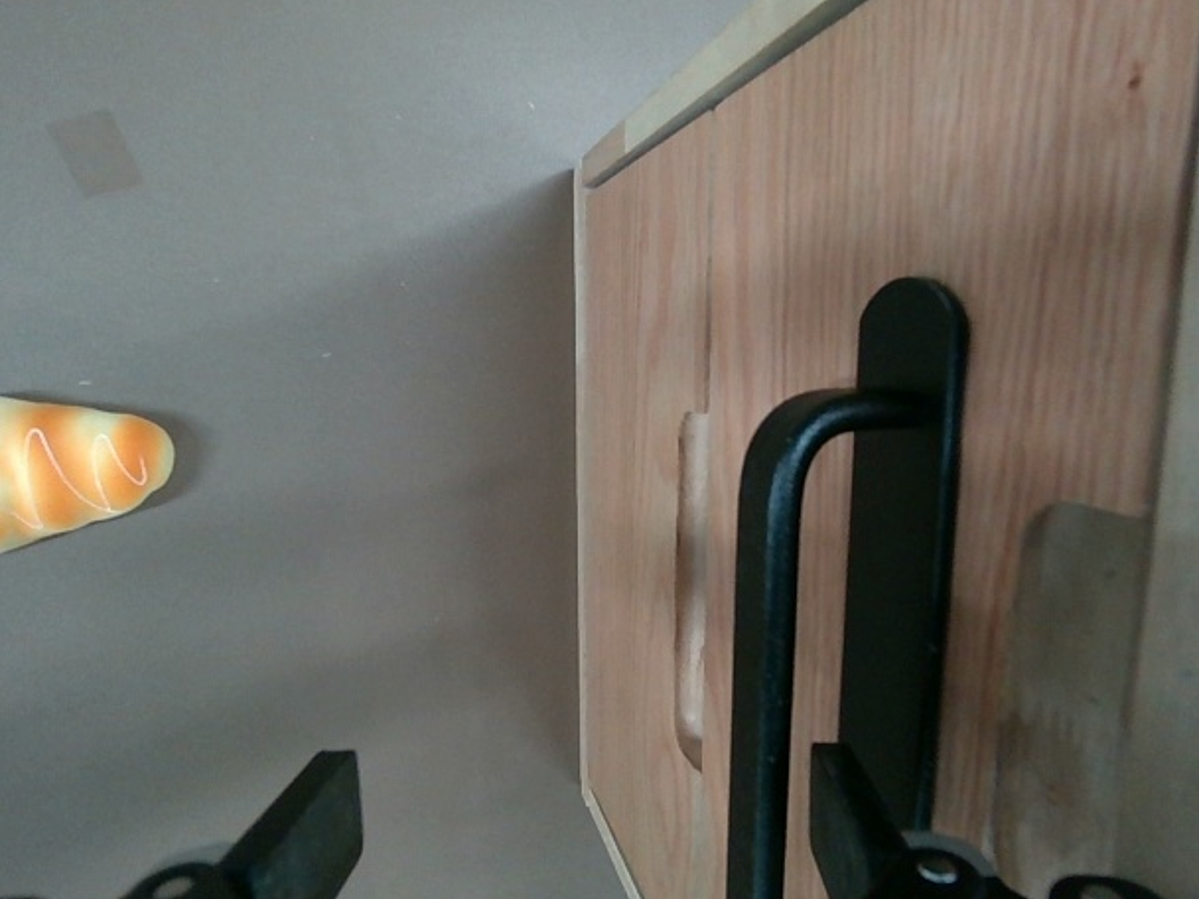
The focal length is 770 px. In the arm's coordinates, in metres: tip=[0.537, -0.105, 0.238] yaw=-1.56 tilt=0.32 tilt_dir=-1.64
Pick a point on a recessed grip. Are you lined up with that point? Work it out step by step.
Recessed grip: at (691, 586)
Where the gripper would land: (461, 501)
Gap right in the image: about 0.061 m
Gap up in the image: about -0.004 m
Image right, in the arm's axes = (cos(yaw), sin(yaw)) = (cos(-1.56), sin(-1.56)) = (0.011, -1.000)
Image up, in the arm's axes = (-sin(yaw), cos(yaw)) = (1.000, 0.011)
Move = gap right * image right + gap up * image up = 0.061 * (0.011, -1.000) + (-0.004) * (1.000, 0.011) = (-0.003, -0.061) m
Goal = tip + move = (0.537, -0.105) + (-0.003, -0.061) = (0.534, -0.166) m
Length of the move = sqrt((-0.003)^2 + (-0.061)^2) = 0.061 m
Lined up (within 0.02 m)? 0.061 >= 0.02, so no
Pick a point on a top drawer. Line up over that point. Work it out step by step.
Top drawer: at (1046, 290)
Where the gripper would land: (461, 501)
Gap right in the image: about 0.064 m
Gap up in the image: about 0.087 m
Image right, in the arm's axes = (cos(yaw), sin(yaw)) = (cos(-1.56), sin(-1.56)) = (0.011, -1.000)
Image up, in the arm's axes = (-sin(yaw), cos(yaw)) = (1.000, 0.011)
Move = gap right * image right + gap up * image up = 0.064 * (0.011, -1.000) + 0.087 * (1.000, 0.011) = (0.088, -0.063) m
Goal = tip + move = (0.537, -0.105) + (0.088, -0.063) = (0.625, -0.168) m
Length of the move = sqrt(0.088^2 + (-0.063)^2) = 0.108 m
Lined up before moving (within 0.02 m)? 0.108 >= 0.02, so no
